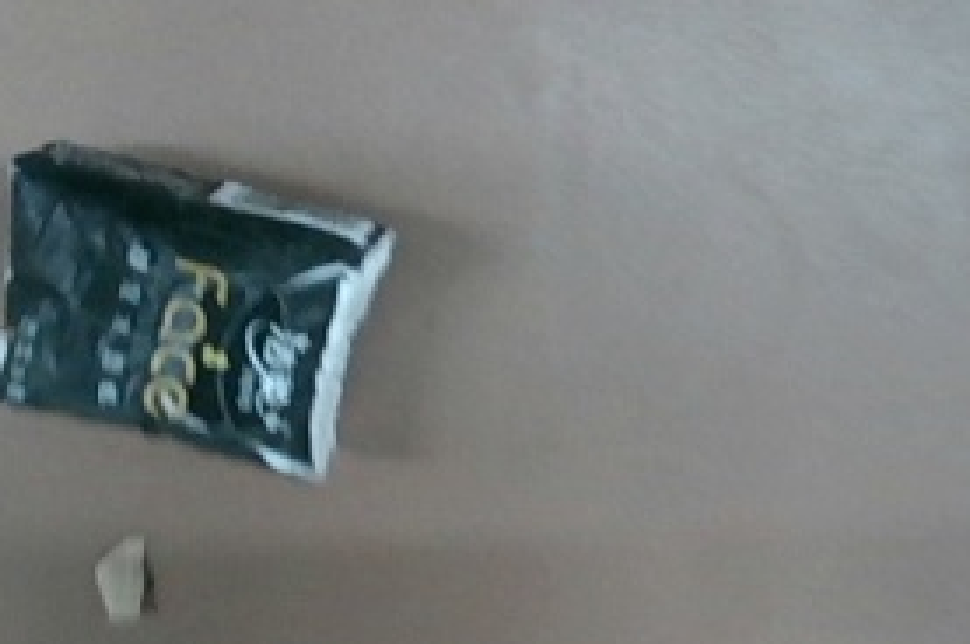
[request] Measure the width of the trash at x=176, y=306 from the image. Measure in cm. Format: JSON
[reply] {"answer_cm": 5.1}
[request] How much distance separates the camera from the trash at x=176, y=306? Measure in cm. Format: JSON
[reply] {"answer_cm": 27.0}
